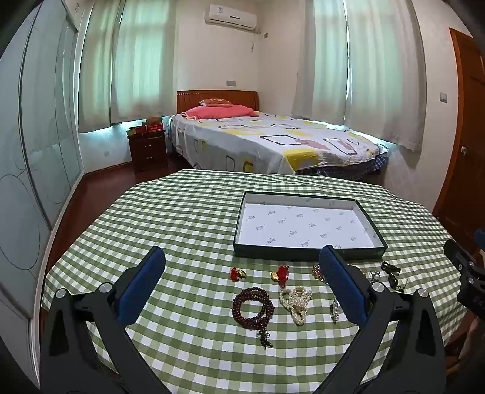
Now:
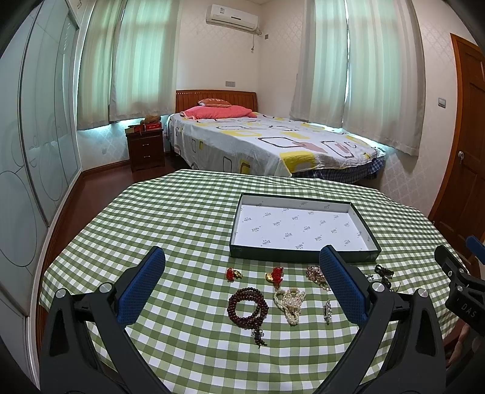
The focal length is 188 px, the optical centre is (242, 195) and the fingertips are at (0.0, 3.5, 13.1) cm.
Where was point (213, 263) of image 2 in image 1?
[217, 263]
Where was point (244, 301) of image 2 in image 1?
[249, 301]
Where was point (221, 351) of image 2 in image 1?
[225, 353]
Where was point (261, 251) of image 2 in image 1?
[266, 249]
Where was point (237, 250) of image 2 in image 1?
[241, 249]
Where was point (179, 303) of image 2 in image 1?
[182, 304]
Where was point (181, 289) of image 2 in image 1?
[185, 290]
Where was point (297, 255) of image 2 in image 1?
[303, 253]
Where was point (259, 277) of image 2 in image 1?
[265, 276]
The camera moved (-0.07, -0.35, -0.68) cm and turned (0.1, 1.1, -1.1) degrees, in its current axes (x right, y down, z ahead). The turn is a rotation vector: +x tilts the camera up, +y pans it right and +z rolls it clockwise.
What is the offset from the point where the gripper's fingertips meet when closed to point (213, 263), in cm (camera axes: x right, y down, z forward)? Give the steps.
Match in image 1: (217, 263)
Lens distortion: small
With the camera's turn undone = (217, 263) rotated by (-0.1, -1.1, 1.1) degrees = (212, 263)
Shift in x = 212 − 213 = -1 px, too small to triangulate
Depth by eye ≈ 33.5 cm
Right of the camera ≈ -5.6 cm
Down from the camera ≈ 12.8 cm
From the fingertips = (right, down, depth) − fingertips = (-5.6, 12.8, 33.5) − (0.0, 3.5, 13.1) = (-5.6, 9.3, 20.4) cm
If I closed now, would that point be between the fingertips? no
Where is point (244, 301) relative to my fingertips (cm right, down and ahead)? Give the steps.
Match in image 1: (249, 301)
Lens distortion: too large to triangulate
Depth by eye ≈ 26.5 cm
Right of the camera ≈ 0.3 cm
Down from the camera ≈ 16.9 cm
From the fingertips = (right, down, depth) − fingertips = (0.3, 16.9, 26.5) − (0.0, 3.5, 13.1) = (0.3, 13.4, 13.4) cm
If I closed now, would that point be between the fingertips? no
